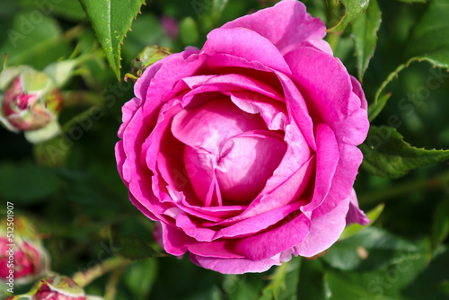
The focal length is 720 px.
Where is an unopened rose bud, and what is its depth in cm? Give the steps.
Position in the image: (146, 60)
Endpoints: (125, 77), (165, 47)
Span in pixels = sqrt((165 - 125)^2 + (77 - 47)^2) = 50 px
Real span: about 1.6 cm
Depth = focal length * real span / span in pixels = 720 * 1.6 / 50 = 23.0 cm
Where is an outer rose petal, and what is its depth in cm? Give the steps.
Position in the image: (235, 264)
Endpoints: (190, 259), (278, 265)
Span in pixels = sqrt((278 - 190)^2 + (265 - 259)^2) = 88 px
Real span: about 2.5 cm
Depth = focal length * real span / span in pixels = 720 * 2.5 / 88 = 20.5 cm
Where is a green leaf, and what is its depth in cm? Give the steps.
Position in the image: (369, 251)
Endpoints: (321, 257), (418, 247)
Span in pixels = sqrt((418 - 321)^2 + (257 - 247)^2) = 98 px
Real span: about 3.7 cm
Depth = focal length * real span / span in pixels = 720 * 3.7 / 98 = 27.2 cm
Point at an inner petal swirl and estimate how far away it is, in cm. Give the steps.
Position in the image: (227, 151)
Endpoints: (180, 111), (265, 183)
Span in pixels = sqrt((265 - 180)^2 + (183 - 111)^2) = 111 px
Real span: about 3.4 cm
Depth = focal length * real span / span in pixels = 720 * 3.4 / 111 = 22.1 cm
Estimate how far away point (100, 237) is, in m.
0.32
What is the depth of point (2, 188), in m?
0.36
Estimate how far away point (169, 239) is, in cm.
21.6
